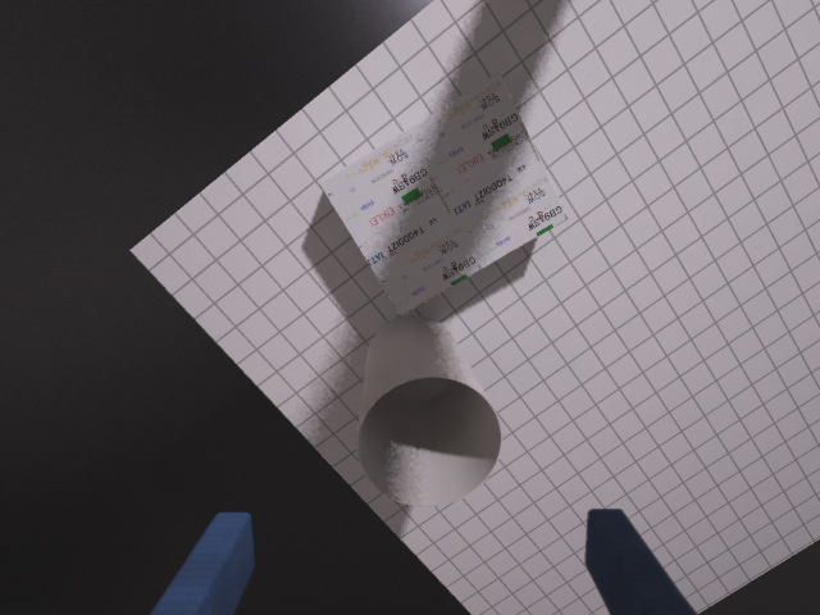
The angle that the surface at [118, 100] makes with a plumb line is 90°.
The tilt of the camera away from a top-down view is 15°.
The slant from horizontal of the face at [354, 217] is 0°.
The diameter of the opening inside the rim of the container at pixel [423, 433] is 4.2 inches.
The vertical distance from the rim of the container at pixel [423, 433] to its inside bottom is 6.7 inches.
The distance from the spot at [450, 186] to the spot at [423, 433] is 9.3 inches.
